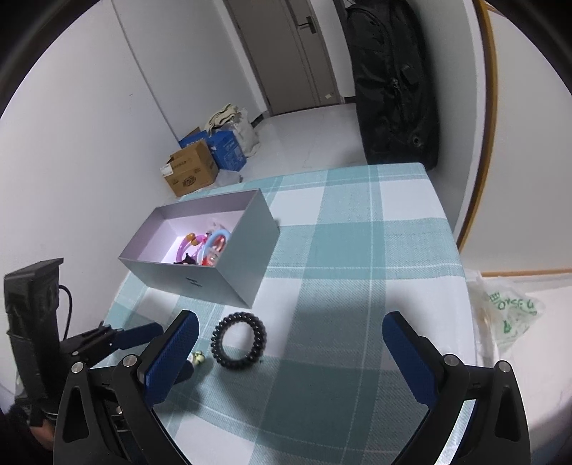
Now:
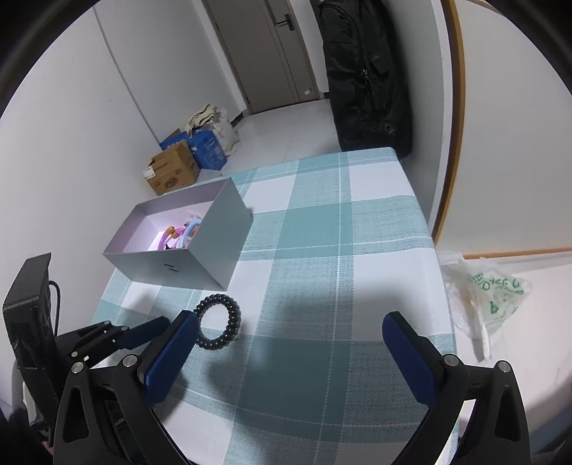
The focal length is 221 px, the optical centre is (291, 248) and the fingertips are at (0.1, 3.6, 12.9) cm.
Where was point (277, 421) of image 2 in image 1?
[300, 445]
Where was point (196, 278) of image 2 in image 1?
[220, 293]
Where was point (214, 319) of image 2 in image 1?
[238, 339]
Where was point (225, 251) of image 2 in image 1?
[250, 266]
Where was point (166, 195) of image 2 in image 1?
[189, 200]
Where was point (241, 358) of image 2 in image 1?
[266, 381]
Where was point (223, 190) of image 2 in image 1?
[252, 202]
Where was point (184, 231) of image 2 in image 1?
[206, 241]
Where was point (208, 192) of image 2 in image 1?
[235, 202]
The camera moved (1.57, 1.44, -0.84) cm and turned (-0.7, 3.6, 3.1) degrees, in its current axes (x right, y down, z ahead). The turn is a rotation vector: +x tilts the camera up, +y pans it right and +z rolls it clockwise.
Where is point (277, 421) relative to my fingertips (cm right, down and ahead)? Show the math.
In image 1: (300, 445)
Lens distortion: too large to triangulate
Depth ≈ 11.3 cm
Right of the camera ≈ -1.0 cm
Down from the camera ≈ 11.5 cm
From the fingertips = (right, down, depth) - fingertips = (-1.0, 11.5, 11.3) - (0.1, 3.6, 12.9) = (-1.1, 7.9, -1.6) cm
Between the fingers? no
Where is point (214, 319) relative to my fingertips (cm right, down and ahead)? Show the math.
In image 1: (238, 339)
Lens distortion: too large to triangulate
Depth ≈ 18.1 cm
Right of the camera ≈ -6.9 cm
Down from the camera ≈ 6.4 cm
From the fingertips = (right, down, depth) - fingertips = (-6.9, 6.4, 18.1) - (0.1, 3.6, 12.9) = (-7.0, 2.8, 5.2) cm
Between the fingers? no
